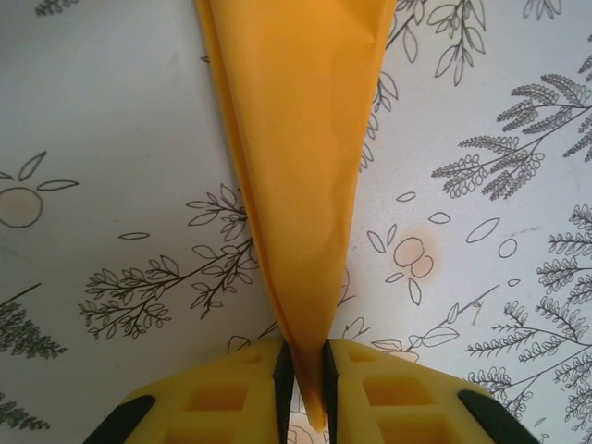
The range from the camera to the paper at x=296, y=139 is 3 in.
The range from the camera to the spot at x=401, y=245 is 4 in.
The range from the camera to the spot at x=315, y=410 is 4 in.
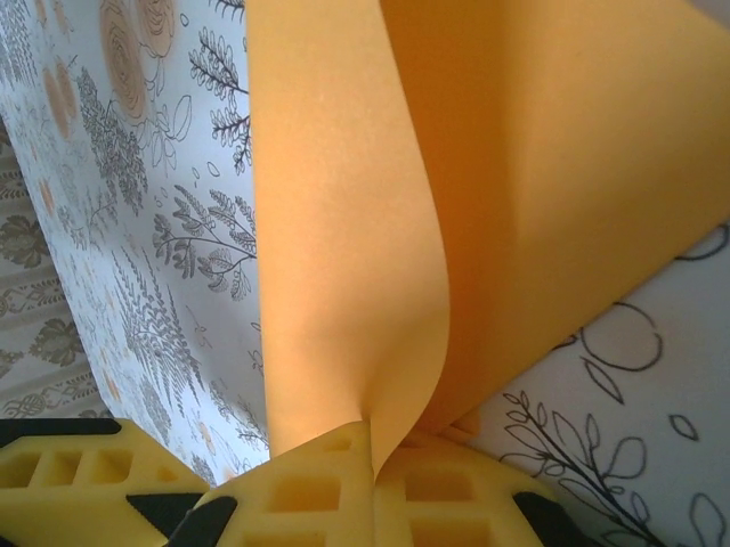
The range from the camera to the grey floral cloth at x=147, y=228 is 7 in.
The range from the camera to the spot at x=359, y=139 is 3 in.
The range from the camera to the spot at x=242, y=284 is 5 in.
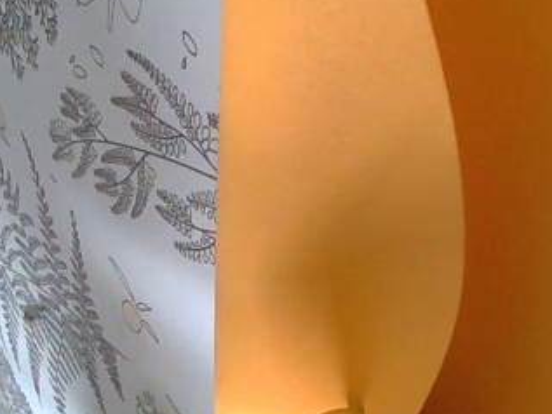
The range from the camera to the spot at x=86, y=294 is 7 in.
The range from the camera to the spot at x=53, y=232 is 7 in.
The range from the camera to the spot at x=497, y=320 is 3 in.
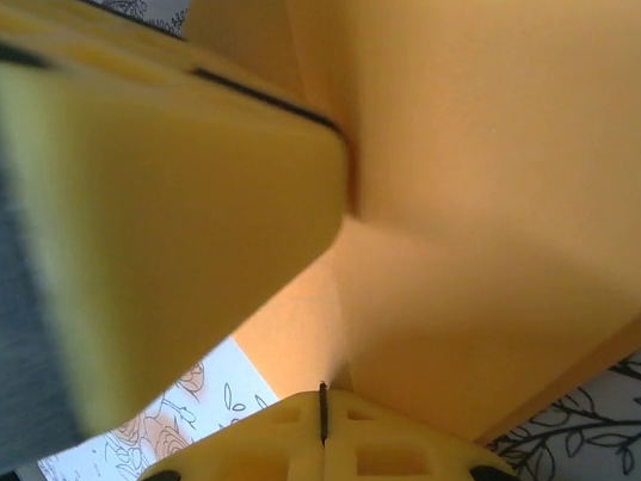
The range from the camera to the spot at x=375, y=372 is 3 in.
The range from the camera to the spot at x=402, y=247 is 3 in.
